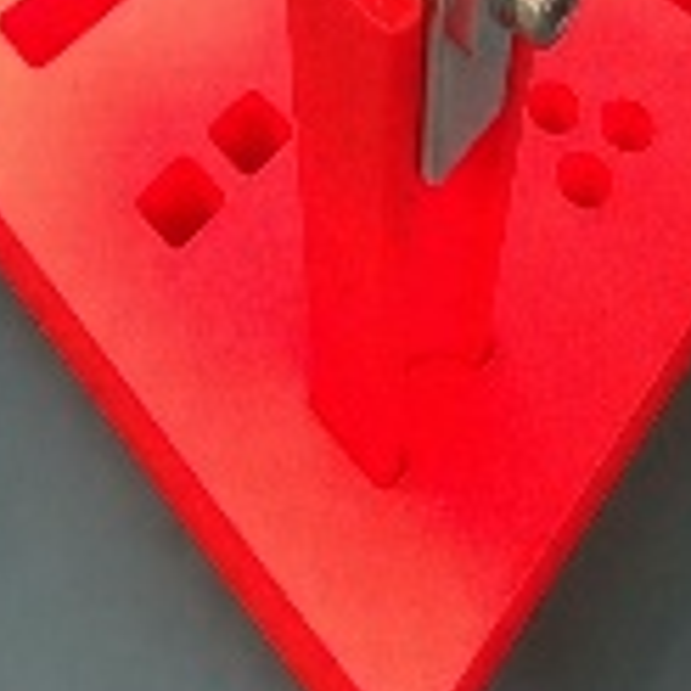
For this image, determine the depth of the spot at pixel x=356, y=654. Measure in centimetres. Depth: 18.0 centimetres.
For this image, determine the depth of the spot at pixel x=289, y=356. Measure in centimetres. Depth: 20.7 centimetres.
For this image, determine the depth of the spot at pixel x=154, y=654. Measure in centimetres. Depth: 23.0 centimetres.
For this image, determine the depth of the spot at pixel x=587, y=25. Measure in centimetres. Depth: 25.1 centimetres.
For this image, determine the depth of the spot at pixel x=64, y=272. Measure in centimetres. Depth: 21.6 centimetres.
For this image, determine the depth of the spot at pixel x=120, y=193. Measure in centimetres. Depth: 22.6 centimetres.
